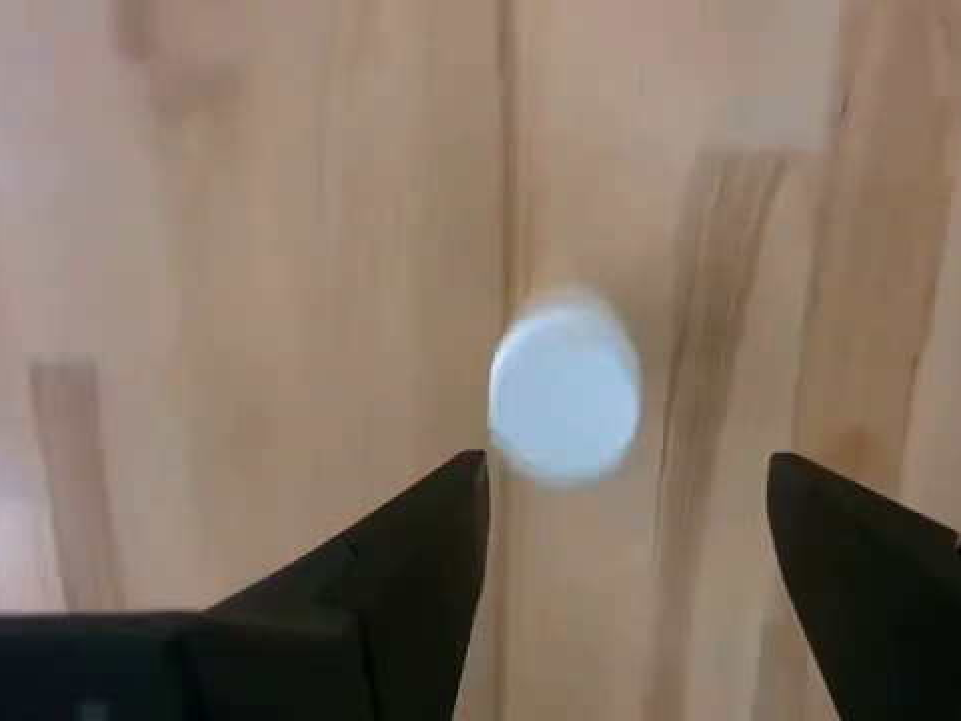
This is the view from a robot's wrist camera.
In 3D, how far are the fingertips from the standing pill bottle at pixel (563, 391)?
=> Something like 0.099 meters.
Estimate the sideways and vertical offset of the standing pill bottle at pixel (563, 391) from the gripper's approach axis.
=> You'd move 0.013 meters to the left and 0.023 meters down.
